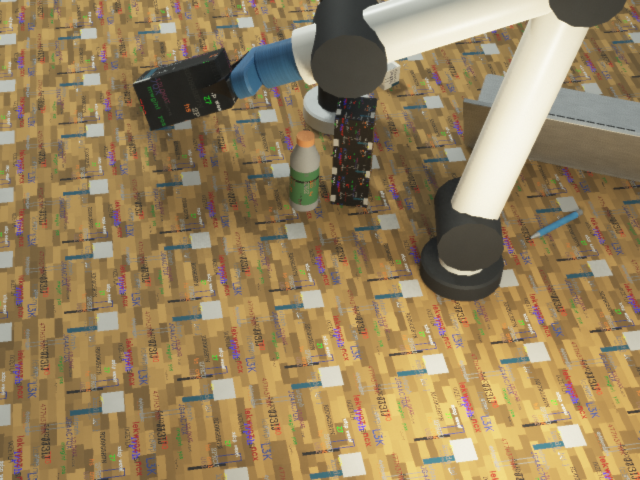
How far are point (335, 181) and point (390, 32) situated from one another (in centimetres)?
48.4

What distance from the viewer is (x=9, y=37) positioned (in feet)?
7.81

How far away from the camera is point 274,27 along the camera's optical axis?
96.08 inches

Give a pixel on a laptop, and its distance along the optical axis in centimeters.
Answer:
(573,135), 198.0 centimeters

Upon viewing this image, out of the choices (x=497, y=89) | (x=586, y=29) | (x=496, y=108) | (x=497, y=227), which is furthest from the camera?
(x=497, y=89)

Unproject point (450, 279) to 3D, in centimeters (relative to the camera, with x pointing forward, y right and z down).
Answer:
(186.5, 20.9, 6.3)

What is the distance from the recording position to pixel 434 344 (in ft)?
5.94

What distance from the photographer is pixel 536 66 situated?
5.245 ft

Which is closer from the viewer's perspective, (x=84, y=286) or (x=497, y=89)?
(x=84, y=286)

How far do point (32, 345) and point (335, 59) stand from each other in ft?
2.13

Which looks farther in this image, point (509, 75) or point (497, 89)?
point (497, 89)

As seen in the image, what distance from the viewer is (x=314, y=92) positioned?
2.22 meters

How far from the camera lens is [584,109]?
7.373ft

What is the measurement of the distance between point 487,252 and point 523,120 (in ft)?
0.81

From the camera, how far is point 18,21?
7.956ft

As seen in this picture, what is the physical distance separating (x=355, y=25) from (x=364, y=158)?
1.432 feet

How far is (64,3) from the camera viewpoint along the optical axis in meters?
2.48

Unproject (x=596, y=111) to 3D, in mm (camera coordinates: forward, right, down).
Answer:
(2244, 532, -247)

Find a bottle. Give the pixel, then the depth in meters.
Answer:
(304, 173), 1.964 meters
